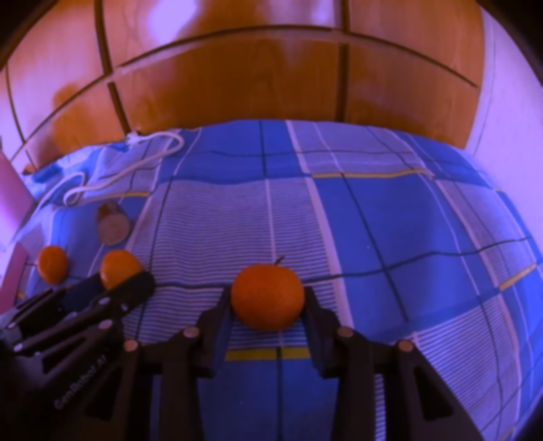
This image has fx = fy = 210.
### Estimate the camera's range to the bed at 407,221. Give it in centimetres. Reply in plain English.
The camera is 15.3 centimeters from the bed at 407,221.

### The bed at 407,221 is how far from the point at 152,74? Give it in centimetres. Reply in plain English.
About 40.2 centimeters, straight-line.

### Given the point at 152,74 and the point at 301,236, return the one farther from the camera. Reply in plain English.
That would be the point at 152,74.

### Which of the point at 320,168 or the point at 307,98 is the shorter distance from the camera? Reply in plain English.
It looks like the point at 320,168 is nearer.

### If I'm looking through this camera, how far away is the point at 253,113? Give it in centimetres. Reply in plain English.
Somewhere near 30.1 centimeters.

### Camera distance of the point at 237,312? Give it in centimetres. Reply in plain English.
Its depth is about 9.7 centimeters.

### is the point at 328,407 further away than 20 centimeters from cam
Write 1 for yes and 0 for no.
0

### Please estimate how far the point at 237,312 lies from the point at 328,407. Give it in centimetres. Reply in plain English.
The distance is about 7.0 centimeters.

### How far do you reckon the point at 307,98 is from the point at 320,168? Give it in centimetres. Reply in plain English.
Just about 17.3 centimeters.

